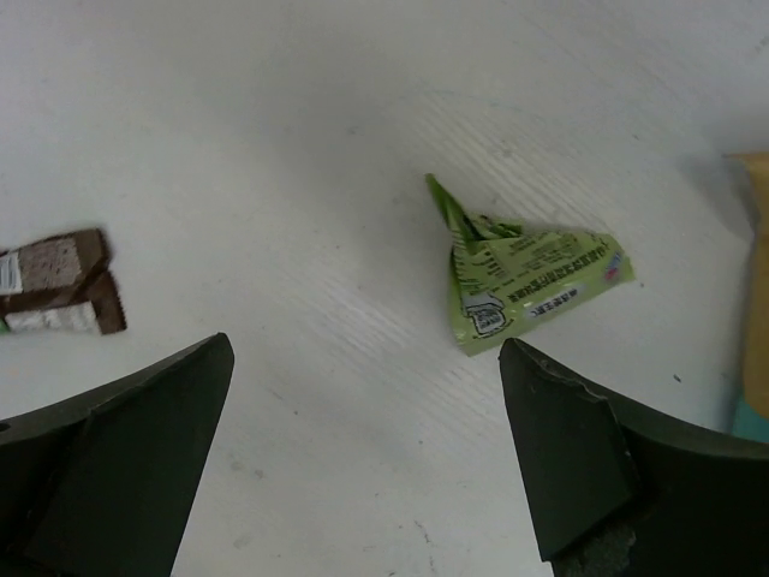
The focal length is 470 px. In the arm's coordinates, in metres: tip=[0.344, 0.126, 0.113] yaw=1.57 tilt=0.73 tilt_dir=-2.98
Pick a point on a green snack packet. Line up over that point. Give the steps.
Green snack packet: pixel (513, 279)
Where the gripper would land: (399, 295)
Gap right in the image ≈ 0.053 m
Gap up in the image ≈ 0.013 m
Image right, in the arm's axes = (cos(yaw), sin(yaw)) = (cos(1.57), sin(1.57)) = (0.001, 1.000)
Image up, in the arm's axes = (-sin(yaw), cos(yaw)) = (-1.000, 0.001)
Move = gap right × image right + gap up × image up = 0.053 × (0.001, 1.000) + 0.013 × (-1.000, 0.001) = (-0.013, 0.053) m
Target = tip + move = (0.344, 0.126) + (-0.013, 0.053) = (0.331, 0.179) m
Length of the move = √((-0.013)² + 0.053²) = 0.055 m
Lined up before the move (within 0.02 m)? 0.055 ≥ 0.02, so no
